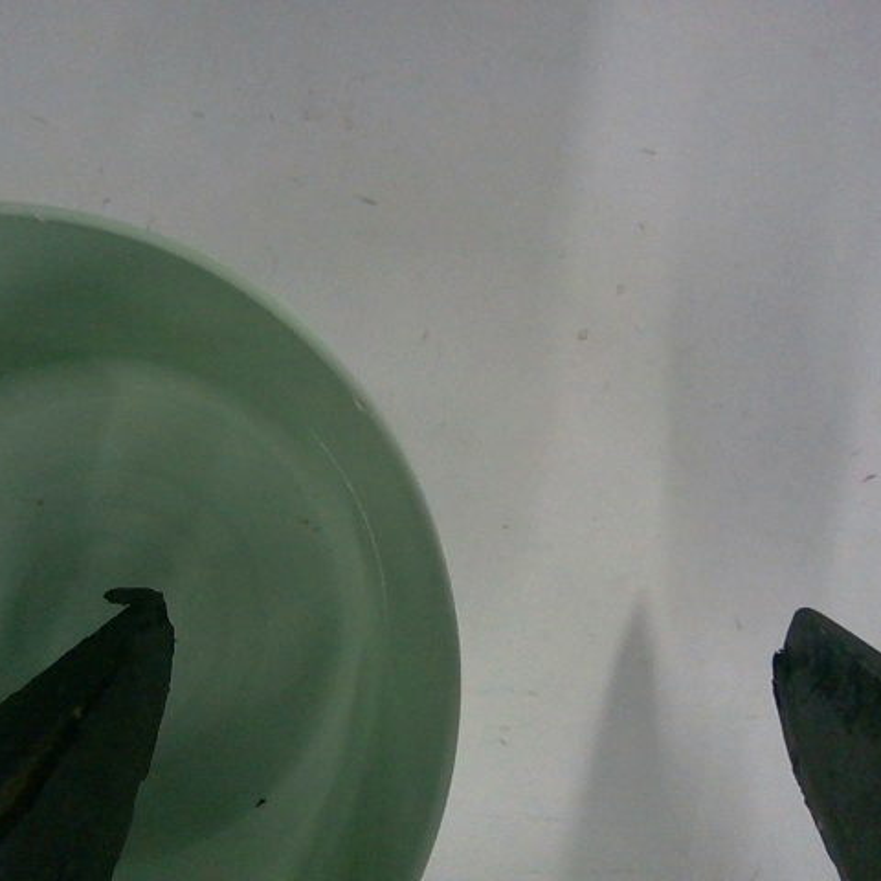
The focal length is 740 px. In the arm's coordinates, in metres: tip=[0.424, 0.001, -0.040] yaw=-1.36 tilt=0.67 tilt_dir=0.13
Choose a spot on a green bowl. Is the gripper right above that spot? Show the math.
Green bowl: at (83, 496)
Where the gripper would land: (452, 606)
Error right in the picture: about -0.065 m
Error up in the picture: about 0.018 m
Picture right, in the arm's axes = (cos(yaw), sin(yaw)) = (cos(-1.36), sin(-1.36)) = (0.209, -0.978)
Picture up, in the arm's axes = (-sin(yaw), cos(yaw)) = (0.978, 0.209)
Move = error right * picture right + error up * picture up = -0.065 * (0.209, -0.978) + 0.018 * (0.978, 0.209) = (0.004, 0.067) m
New position = tip + move = (0.424, 0.001) + (0.004, 0.067) = (0.428, 0.068) m
Distance to move = sqrt(0.004^2 + 0.067^2) = 0.067 m
Lined up (within 0.02 m)? 0.067 >= 0.02, so no
